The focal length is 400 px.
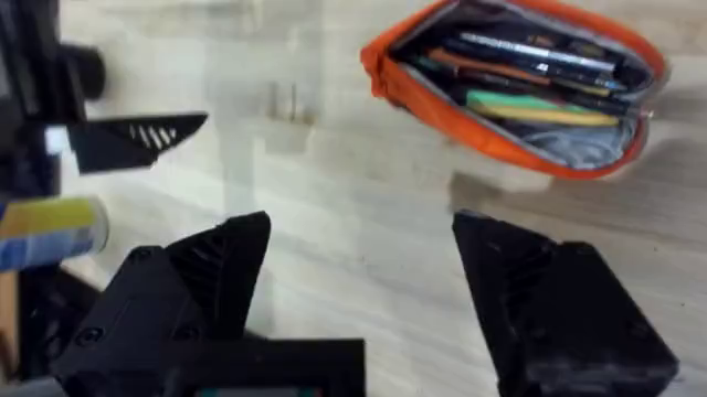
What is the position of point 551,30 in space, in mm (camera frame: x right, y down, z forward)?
(143, -121, 299)

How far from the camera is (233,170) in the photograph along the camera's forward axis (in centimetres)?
54.8

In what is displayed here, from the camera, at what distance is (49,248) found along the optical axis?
660 millimetres

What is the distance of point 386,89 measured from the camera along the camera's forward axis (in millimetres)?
335

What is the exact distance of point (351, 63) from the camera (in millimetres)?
434

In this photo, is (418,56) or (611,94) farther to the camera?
(418,56)

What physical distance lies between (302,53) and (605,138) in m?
0.326

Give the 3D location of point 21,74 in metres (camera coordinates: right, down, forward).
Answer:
(-0.245, -0.086, 0.293)

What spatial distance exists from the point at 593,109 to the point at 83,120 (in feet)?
1.318

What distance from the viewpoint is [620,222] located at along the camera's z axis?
321 millimetres

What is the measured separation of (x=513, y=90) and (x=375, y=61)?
0.368 ft

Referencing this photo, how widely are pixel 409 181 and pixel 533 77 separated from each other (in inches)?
6.05

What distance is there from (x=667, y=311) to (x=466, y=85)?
235mm

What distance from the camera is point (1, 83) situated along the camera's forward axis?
0.969 ft

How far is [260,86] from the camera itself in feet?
1.663

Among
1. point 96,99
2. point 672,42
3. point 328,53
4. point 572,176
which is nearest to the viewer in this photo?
point 572,176

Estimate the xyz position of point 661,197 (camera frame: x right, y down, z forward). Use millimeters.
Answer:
(229, 4, 305)

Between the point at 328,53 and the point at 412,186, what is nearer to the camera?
the point at 412,186

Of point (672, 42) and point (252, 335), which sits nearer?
point (672, 42)

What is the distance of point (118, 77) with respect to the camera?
2.196ft

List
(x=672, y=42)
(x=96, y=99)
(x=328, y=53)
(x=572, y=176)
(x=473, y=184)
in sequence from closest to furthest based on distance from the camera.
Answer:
1. (x=572, y=176)
2. (x=672, y=42)
3. (x=473, y=184)
4. (x=328, y=53)
5. (x=96, y=99)

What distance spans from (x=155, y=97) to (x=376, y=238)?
0.427m

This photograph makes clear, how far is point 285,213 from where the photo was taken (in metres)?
0.506
